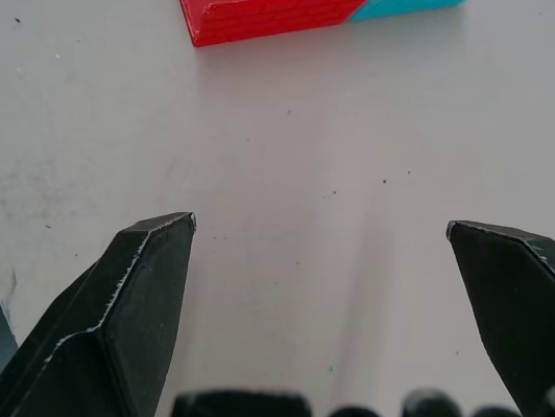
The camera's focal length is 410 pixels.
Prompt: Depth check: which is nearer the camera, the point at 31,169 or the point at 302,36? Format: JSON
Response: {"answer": "point at 31,169"}

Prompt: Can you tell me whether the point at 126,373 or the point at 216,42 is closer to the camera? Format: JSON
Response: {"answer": "point at 126,373"}

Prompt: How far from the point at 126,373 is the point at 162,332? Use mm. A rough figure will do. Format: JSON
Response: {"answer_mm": 16}

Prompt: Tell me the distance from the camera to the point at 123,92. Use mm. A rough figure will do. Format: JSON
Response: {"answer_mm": 147}

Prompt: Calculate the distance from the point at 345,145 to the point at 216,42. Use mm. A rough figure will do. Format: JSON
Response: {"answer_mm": 65}

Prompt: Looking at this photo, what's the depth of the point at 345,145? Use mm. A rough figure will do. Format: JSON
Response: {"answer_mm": 172}

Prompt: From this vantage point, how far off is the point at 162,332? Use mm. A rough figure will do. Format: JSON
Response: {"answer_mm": 80}

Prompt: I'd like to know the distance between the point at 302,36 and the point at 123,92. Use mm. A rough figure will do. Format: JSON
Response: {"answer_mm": 73}

